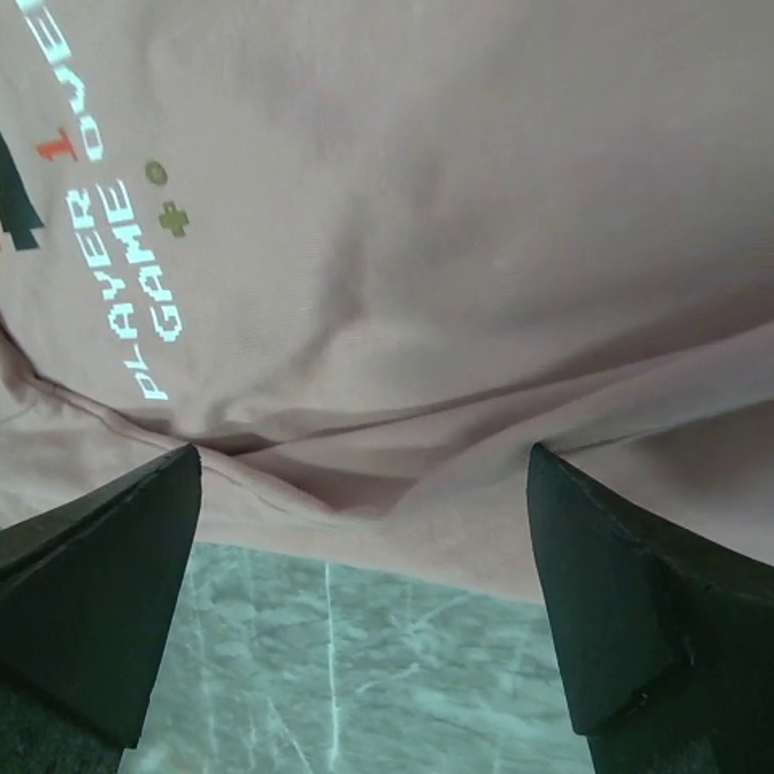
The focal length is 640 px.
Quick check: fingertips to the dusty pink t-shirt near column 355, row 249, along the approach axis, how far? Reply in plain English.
Along the gripper's pointing direction, the dusty pink t-shirt near column 355, row 249 lies ahead of the fingertips by 5.4 cm.

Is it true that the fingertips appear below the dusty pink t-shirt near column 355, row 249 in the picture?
Yes.

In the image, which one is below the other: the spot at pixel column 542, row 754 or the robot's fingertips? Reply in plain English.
The spot at pixel column 542, row 754 appears below the robot's fingertips in the image.

